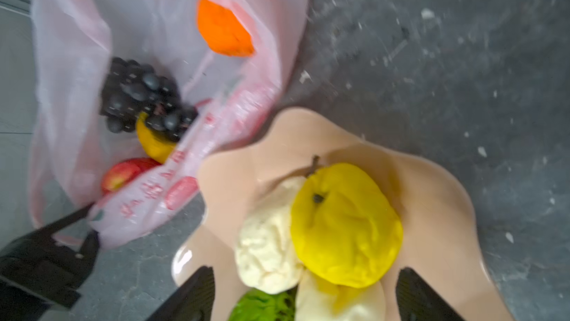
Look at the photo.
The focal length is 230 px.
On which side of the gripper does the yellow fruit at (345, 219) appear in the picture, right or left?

right

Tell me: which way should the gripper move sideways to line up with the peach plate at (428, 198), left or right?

right

